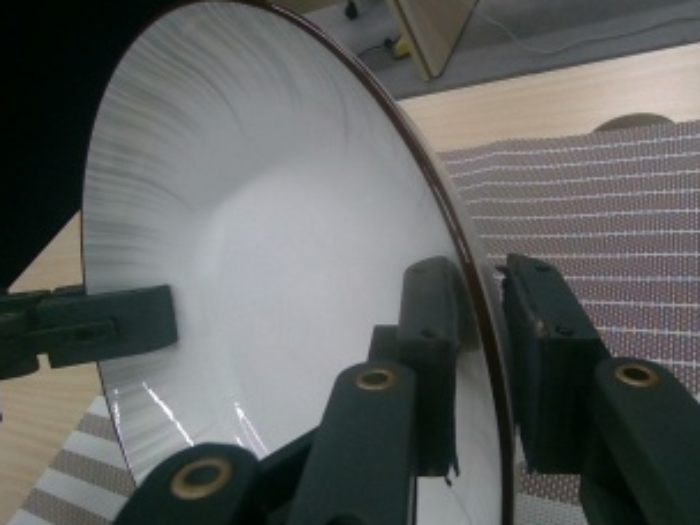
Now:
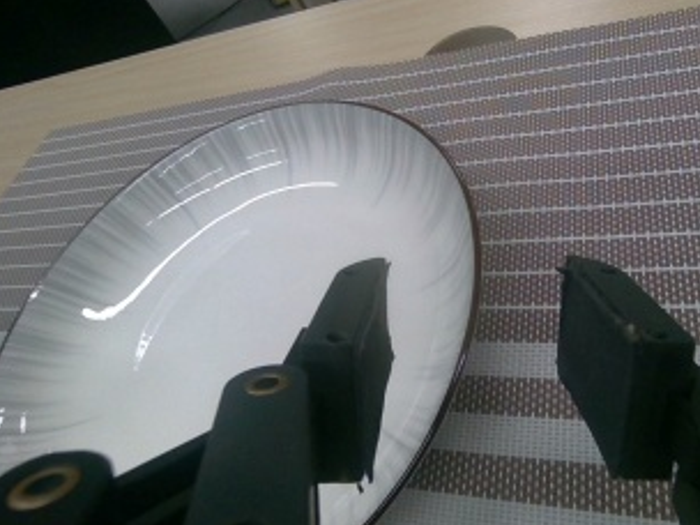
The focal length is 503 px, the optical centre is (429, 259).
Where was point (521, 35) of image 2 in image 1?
[677, 121]
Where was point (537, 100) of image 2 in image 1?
[695, 180]
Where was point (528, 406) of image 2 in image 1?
out of view
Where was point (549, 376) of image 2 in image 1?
out of view
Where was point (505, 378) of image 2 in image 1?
hidden
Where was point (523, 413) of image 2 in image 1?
hidden
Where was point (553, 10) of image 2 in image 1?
out of view
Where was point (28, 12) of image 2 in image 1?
hidden
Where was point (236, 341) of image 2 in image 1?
hidden
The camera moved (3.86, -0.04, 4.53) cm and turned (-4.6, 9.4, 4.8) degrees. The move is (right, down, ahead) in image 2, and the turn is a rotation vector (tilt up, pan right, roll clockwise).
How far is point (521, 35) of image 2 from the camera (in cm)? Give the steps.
Same point in image 1: (677, 121)
Lens distortion: small
Corrected for the turn = (677, 121) rotated by (4.6, -9.4, -4.8) degrees = (573, 70)
Disparity in x = 573 - 521 = 52 px
Pixels from centre = 573 - 429 = 144 px
Depth = (focal length * move right - pixels from centre * move ahead) / disparity = (503 * 3.86 - 144 * 4.53) / 52 = (1941.58 - 652.32) / 52 = 1289.26 / 52 = 24.8 cm
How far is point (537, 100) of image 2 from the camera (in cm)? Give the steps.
Same point in image 1: (695, 180)
Lens distortion: small
Corrected for the turn = (695, 180) rotated by (4.6, -9.4, -4.8) degrees = (592, 127)
Disparity in x = 592 - 537 = 55 px
Pixels from centre = 592 - 429 = 163 px
Depth = (focal length * move right - pixels from centre * move ahead) / disparity = (503 * 3.86 - 163 * 4.53) / 55 = (1941.58 - 738.39) / 55 = 1203.19 / 55 = 21.9 cm
